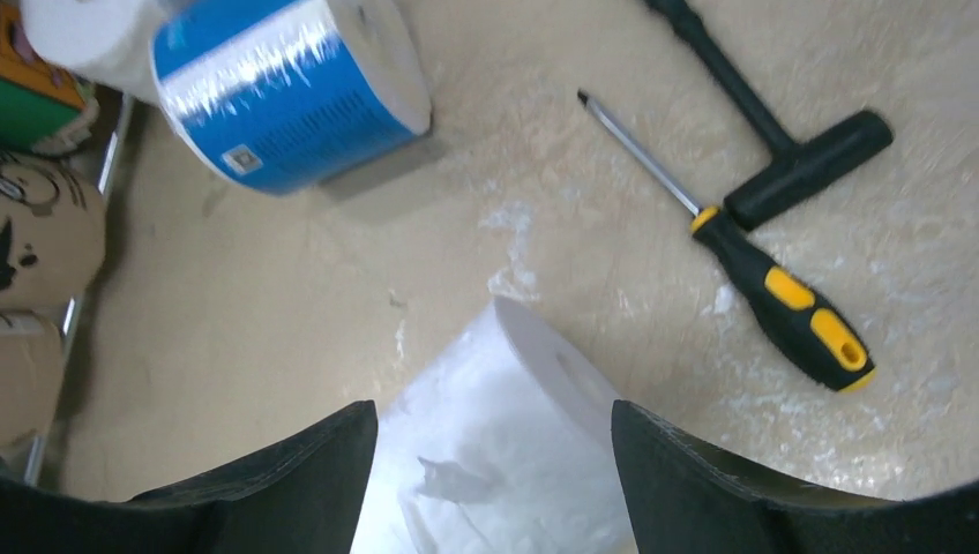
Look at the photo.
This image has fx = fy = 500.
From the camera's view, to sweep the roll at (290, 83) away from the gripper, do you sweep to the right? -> no
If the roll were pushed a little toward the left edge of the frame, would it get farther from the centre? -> yes
